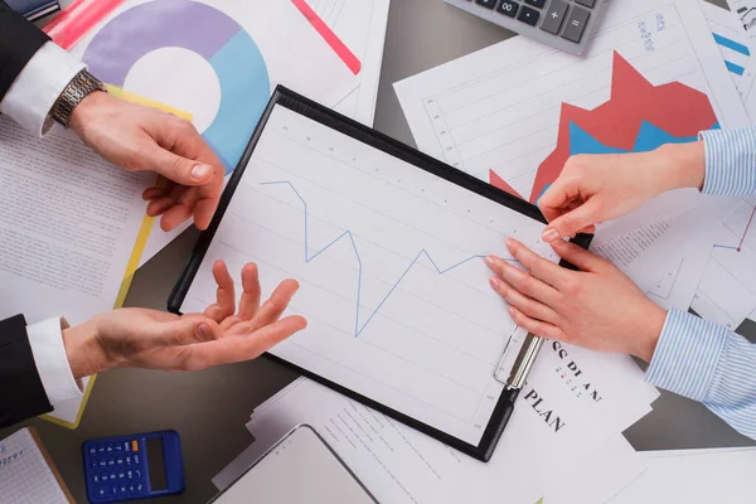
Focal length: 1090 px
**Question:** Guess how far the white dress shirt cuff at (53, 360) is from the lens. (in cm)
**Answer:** 95.0 centimetres

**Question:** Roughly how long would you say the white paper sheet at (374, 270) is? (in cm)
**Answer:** 31.5 centimetres

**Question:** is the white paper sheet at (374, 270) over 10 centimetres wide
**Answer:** yes

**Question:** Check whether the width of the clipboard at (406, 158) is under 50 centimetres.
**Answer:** yes

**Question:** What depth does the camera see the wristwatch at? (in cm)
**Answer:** 96.9 centimetres

